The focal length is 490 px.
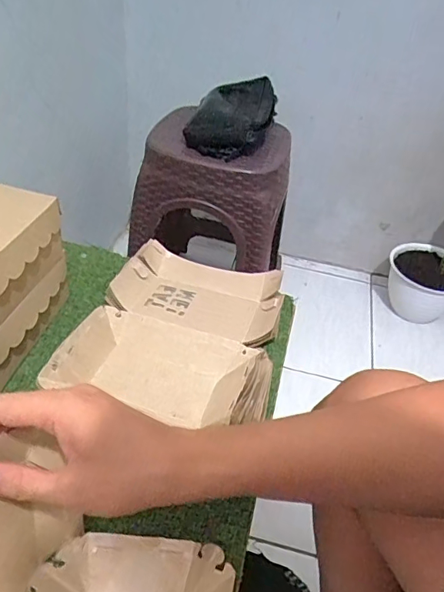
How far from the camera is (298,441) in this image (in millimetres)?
351

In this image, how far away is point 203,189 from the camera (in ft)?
3.059

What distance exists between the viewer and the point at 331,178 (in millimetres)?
1262

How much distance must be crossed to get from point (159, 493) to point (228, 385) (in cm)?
19.2

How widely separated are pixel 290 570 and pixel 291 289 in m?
0.750

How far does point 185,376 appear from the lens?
527mm

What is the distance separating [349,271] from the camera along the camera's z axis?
1471 mm

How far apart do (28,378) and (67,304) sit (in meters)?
0.114

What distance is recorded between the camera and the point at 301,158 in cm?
124.3

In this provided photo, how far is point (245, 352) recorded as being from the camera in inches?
21.47

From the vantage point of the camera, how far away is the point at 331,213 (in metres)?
1.370

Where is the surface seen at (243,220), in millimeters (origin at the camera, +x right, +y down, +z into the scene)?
(42, -145, 946)

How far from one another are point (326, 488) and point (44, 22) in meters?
1.348

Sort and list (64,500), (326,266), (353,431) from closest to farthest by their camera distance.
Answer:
1. (64,500)
2. (353,431)
3. (326,266)

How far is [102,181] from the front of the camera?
164.1 centimetres

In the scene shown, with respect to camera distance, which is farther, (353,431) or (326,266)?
(326,266)

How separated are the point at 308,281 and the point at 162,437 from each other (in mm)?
1124

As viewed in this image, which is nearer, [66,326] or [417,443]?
[417,443]

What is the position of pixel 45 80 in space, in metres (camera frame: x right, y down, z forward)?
(-0.515, -0.630, 1.437)

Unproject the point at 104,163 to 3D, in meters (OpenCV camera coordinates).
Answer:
(-0.376, -0.423, 1.573)

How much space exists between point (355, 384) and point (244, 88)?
0.740 m

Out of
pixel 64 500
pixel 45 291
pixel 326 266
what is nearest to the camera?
pixel 64 500

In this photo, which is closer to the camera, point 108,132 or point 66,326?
point 66,326
